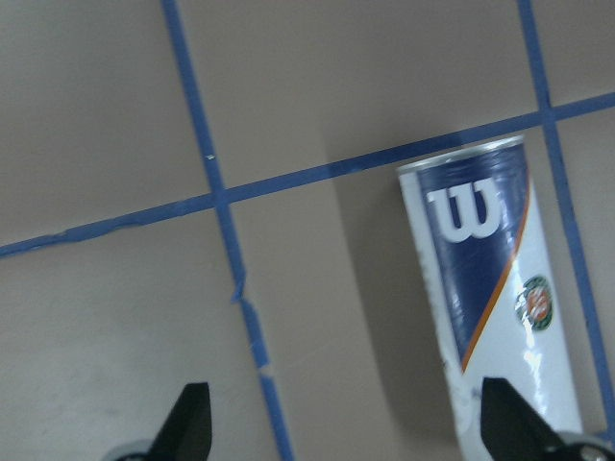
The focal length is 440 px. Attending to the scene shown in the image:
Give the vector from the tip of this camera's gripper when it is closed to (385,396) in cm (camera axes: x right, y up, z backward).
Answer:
(4.0, -5.9, -15.2)

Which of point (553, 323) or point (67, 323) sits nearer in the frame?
point (553, 323)

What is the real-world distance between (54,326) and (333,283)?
19.1 centimetres

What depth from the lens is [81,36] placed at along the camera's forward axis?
0.288 meters

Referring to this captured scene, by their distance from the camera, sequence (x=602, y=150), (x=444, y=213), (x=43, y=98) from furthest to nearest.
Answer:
(x=602, y=150) → (x=43, y=98) → (x=444, y=213)

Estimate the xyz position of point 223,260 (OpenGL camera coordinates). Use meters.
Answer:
(-0.061, -0.023, -0.301)

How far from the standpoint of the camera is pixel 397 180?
0.304 m

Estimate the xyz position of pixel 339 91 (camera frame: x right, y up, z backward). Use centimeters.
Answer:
(1.8, 9.1, -29.8)

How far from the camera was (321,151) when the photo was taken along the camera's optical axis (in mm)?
300

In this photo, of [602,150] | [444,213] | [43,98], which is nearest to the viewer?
[444,213]

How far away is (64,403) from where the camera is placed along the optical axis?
30.1 cm

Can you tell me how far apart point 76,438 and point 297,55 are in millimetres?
301

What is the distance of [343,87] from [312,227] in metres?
0.096

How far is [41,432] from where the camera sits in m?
0.301

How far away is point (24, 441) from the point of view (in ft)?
0.987

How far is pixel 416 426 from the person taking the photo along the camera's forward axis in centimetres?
31.4

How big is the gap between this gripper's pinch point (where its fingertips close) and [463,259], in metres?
0.136

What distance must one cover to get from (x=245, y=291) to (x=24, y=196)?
0.158m

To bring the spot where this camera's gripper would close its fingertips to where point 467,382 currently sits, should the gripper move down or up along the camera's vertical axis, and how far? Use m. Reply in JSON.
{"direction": "down", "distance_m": 0.035}

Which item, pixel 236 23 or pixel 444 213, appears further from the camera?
pixel 236 23

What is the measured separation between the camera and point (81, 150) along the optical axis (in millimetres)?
292

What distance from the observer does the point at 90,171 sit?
0.961 feet

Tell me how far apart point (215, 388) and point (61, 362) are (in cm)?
10.5

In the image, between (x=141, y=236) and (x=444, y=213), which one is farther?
(x=141, y=236)

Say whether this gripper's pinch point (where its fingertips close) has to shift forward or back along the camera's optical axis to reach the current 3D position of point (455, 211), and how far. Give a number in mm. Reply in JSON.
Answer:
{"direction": "forward", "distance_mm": 102}

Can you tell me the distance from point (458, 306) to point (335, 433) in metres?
0.129

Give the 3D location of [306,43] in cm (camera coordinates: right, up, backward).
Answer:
(-0.5, 12.2, -29.5)
